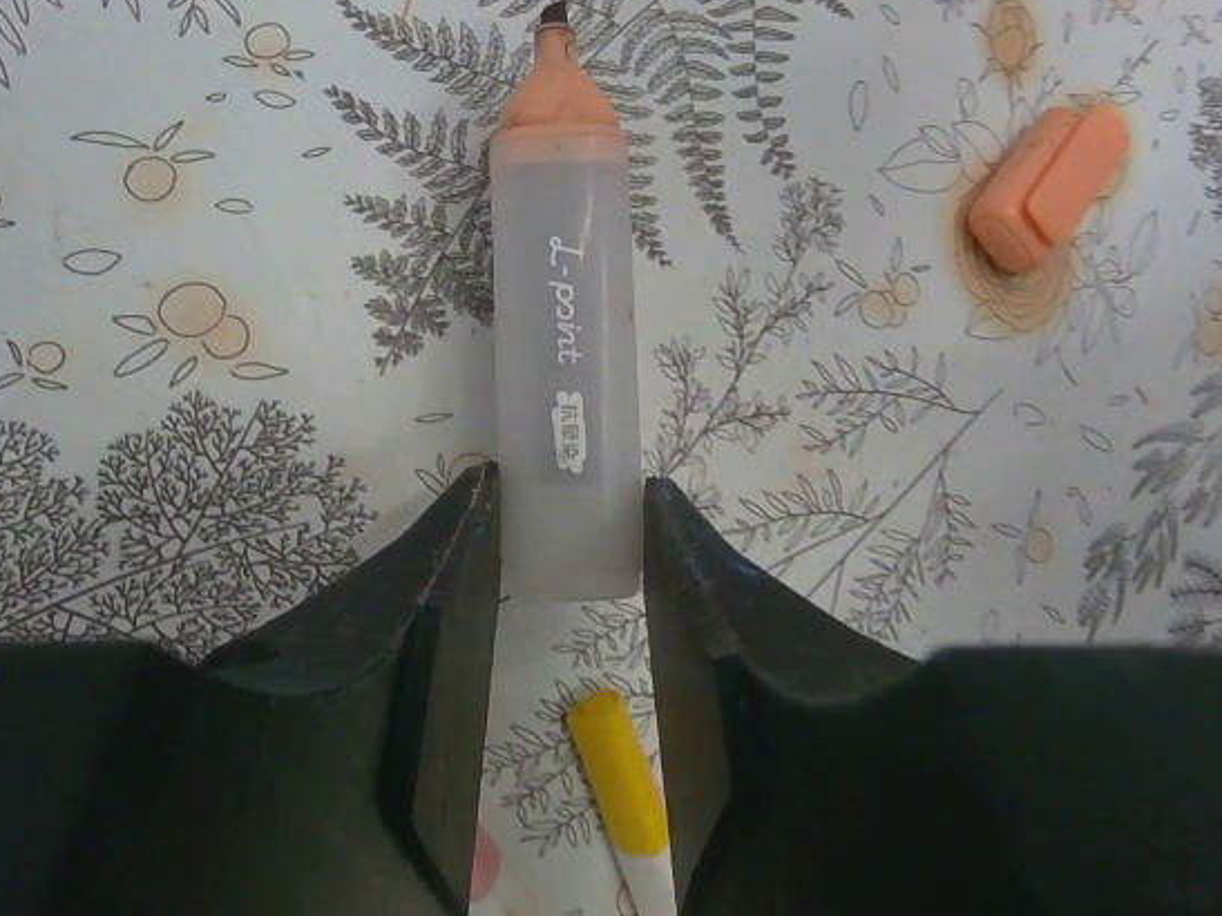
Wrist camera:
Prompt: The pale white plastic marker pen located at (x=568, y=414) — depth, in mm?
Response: About 142 mm

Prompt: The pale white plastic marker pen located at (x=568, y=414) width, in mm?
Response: About 23 mm

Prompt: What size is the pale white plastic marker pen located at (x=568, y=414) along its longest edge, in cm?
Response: About 10.4 cm

